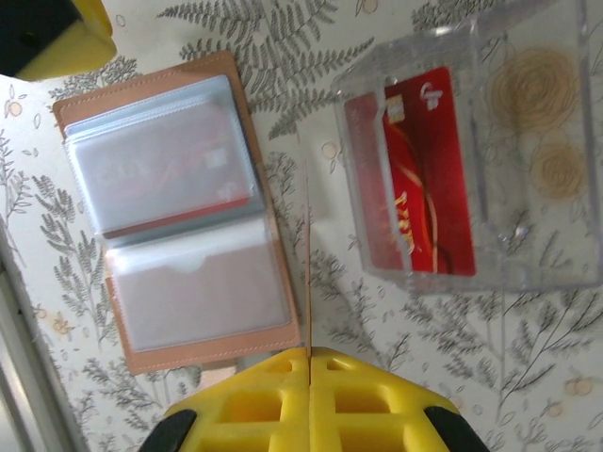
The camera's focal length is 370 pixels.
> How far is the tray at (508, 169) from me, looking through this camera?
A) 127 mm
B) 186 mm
B) 186 mm
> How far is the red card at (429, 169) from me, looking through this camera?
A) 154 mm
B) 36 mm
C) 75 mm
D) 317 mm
A) 154 mm
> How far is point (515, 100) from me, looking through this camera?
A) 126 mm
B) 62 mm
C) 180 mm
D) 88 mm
C) 180 mm
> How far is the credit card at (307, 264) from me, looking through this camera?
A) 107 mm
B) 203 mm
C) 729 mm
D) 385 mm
B) 203 mm
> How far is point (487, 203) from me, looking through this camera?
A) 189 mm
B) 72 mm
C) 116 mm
A) 189 mm
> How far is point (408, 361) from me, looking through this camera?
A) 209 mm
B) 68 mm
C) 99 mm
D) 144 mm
A) 209 mm
